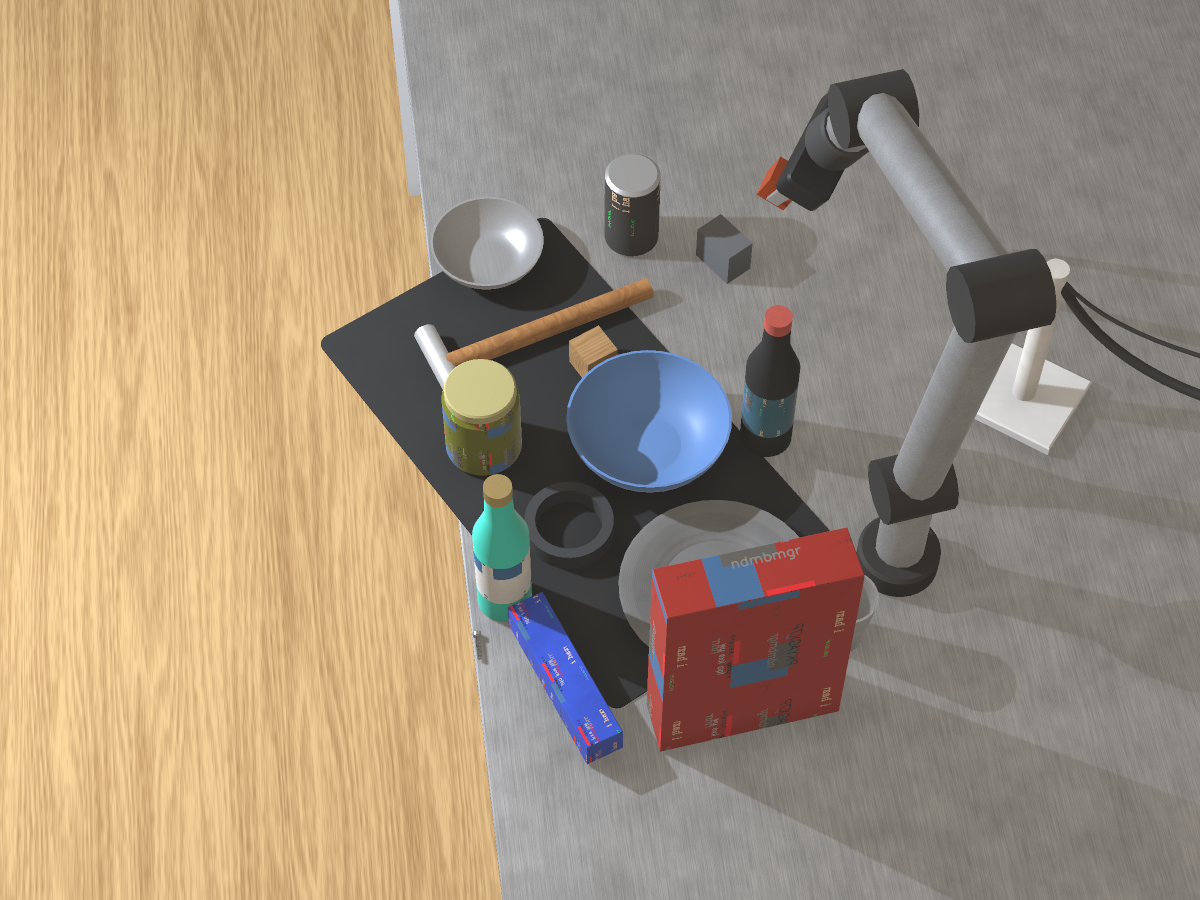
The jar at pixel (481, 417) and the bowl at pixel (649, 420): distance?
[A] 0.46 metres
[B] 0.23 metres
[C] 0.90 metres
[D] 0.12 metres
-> [B] 0.23 metres
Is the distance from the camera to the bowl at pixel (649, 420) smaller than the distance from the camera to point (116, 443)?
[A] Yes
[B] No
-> [A] Yes
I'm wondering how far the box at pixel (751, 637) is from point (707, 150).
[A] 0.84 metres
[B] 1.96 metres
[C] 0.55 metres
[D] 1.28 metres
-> [A] 0.84 metres
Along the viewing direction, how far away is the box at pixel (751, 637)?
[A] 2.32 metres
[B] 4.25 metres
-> [A] 2.32 metres
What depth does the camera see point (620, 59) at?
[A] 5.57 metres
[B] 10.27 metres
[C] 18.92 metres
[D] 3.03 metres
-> [D] 3.03 metres
